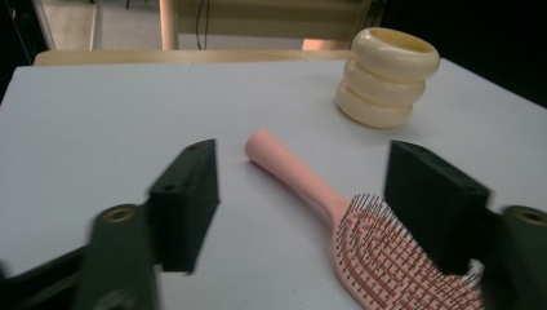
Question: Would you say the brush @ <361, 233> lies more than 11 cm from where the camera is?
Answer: yes

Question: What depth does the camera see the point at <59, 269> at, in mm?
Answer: 62 mm

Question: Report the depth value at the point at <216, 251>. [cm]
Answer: 19 cm

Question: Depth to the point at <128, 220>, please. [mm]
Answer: 66 mm

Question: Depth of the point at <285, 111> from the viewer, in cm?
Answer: 35 cm

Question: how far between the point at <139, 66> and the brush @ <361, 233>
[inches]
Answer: 14 in

